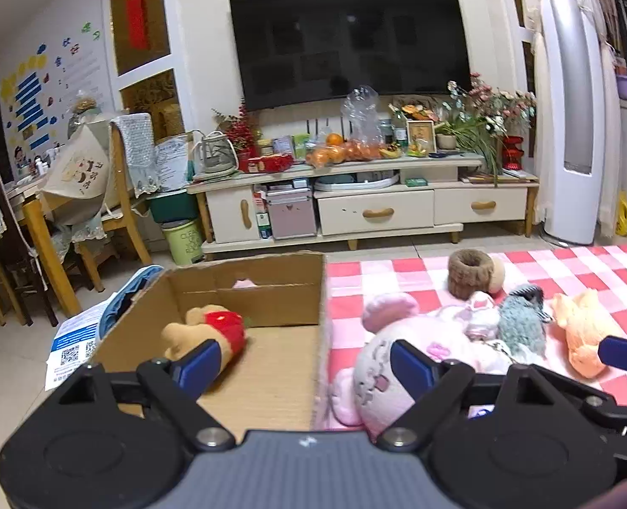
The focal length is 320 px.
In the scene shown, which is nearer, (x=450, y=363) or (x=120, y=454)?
(x=120, y=454)

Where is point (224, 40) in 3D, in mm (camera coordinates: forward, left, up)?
(1241, 428, 1060)

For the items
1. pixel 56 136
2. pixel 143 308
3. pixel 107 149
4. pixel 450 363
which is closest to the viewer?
pixel 450 363

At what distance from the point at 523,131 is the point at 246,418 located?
1.72 meters

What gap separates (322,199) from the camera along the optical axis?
1.30 meters

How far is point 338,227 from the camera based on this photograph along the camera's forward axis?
1.35 meters

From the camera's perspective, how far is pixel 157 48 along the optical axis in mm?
1243

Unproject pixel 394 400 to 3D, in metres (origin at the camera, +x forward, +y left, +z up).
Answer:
(0.186, -0.053, -0.095)

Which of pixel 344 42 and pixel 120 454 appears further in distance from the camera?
pixel 344 42

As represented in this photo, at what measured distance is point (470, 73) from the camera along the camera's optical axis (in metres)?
1.20

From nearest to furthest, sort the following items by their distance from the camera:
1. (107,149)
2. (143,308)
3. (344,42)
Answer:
1. (143,308)
2. (107,149)
3. (344,42)

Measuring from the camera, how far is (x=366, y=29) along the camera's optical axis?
1.16 metres

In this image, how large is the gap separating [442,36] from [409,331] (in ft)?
5.03

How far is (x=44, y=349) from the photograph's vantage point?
967mm

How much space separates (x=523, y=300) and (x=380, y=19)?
142.7 centimetres

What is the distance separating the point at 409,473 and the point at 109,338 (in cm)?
28.1

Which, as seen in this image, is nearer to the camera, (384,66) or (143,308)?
(143,308)

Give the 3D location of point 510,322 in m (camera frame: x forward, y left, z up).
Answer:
(0.255, -0.189, -0.063)

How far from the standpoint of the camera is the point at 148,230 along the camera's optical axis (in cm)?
161.2

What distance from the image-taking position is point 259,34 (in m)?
1.20

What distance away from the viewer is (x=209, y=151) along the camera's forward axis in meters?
1.37

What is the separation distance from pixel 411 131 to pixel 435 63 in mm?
386

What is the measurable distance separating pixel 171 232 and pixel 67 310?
66.6cm
